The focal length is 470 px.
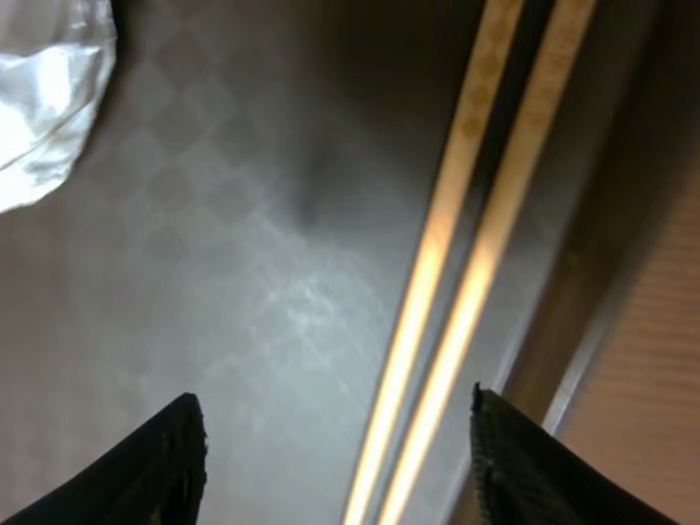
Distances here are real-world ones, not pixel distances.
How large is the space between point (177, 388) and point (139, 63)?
10.6cm

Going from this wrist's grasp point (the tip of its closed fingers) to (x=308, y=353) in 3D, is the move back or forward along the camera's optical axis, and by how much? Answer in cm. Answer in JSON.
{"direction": "forward", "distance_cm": 5.9}

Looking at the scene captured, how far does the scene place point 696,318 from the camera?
0.14 meters

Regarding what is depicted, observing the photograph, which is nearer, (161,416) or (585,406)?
(161,416)

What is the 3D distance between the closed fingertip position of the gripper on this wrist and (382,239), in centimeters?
6.2

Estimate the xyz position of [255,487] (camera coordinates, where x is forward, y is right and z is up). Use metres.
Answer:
(0.177, -0.036, -0.085)

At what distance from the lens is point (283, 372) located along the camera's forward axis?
6.21 inches

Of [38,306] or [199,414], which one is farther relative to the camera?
[38,306]

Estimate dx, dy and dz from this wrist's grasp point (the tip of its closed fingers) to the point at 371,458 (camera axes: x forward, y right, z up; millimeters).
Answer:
(73, 12, -35)

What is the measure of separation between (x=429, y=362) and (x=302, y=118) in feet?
0.28

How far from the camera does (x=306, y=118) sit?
0.420 ft

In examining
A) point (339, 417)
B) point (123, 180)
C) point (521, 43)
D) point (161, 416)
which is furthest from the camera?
point (339, 417)

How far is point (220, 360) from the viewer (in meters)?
0.16

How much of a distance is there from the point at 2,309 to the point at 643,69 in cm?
20.7

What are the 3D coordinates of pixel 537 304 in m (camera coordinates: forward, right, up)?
(0.142, 0.055, -0.012)

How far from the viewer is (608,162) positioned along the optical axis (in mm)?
127

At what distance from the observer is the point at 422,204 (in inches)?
5.28

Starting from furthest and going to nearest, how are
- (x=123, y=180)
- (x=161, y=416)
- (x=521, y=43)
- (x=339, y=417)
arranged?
(x=339, y=417), (x=123, y=180), (x=521, y=43), (x=161, y=416)

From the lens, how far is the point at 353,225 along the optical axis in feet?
0.45

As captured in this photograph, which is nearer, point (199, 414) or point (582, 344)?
point (199, 414)

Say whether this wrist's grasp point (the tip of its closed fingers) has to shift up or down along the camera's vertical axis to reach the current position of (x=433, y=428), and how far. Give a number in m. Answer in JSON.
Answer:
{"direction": "down", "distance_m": 0.021}

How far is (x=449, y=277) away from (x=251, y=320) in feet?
0.21

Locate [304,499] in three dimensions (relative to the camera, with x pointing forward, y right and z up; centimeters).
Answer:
(17.7, -1.7, -8.9)

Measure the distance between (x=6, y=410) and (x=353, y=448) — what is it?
13.4 cm

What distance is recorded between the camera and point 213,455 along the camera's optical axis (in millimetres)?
173

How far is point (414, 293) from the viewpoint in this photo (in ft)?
0.47

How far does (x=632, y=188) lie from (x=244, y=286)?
11.3cm
